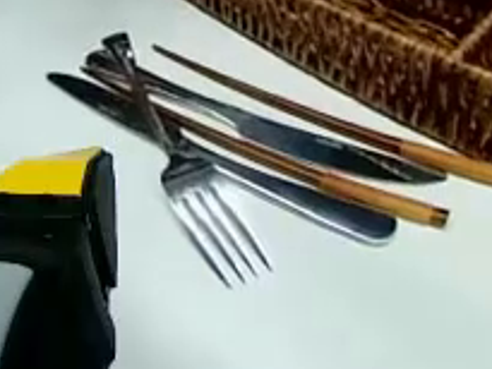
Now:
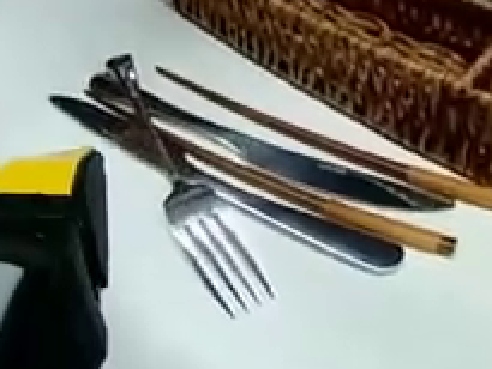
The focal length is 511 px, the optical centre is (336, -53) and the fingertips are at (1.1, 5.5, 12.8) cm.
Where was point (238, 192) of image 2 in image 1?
[235, 166]
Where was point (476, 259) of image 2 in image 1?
[468, 231]
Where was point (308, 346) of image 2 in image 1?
[305, 318]
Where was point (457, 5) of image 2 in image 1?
out of view
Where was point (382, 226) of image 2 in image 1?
[376, 198]
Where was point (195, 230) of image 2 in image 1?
[193, 203]
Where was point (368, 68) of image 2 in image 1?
[361, 44]
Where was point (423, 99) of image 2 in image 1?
[415, 74]
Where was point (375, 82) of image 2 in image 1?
[368, 58]
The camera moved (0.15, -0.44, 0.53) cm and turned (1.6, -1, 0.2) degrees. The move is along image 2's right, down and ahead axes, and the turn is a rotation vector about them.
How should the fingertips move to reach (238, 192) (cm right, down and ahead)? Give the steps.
Match in image 1: (235, 166)
Lens distortion: too large to triangulate
Estimated depth ≈ 22.1 cm
Right of the camera ≈ -4.7 cm
Down from the camera ≈ 11.8 cm
Offset = (right, down, depth) - fingertips = (-4.7, 11.8, 22.1) - (1.1, 5.5, 12.8) = (-5.8, 6.3, 9.3) cm
Is that point where the fingertips would close? no
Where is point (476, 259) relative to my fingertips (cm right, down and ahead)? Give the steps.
Match in image 1: (468, 231)
Lens distortion: too large to triangulate
Estimated depth ≈ 18.3 cm
Right of the camera ≈ 6.0 cm
Down from the camera ≈ 13.5 cm
Offset = (right, down, depth) - fingertips = (6.0, 13.5, 18.3) - (1.1, 5.5, 12.8) = (4.9, 8.0, 5.5) cm
Is that point where the fingertips would close? no
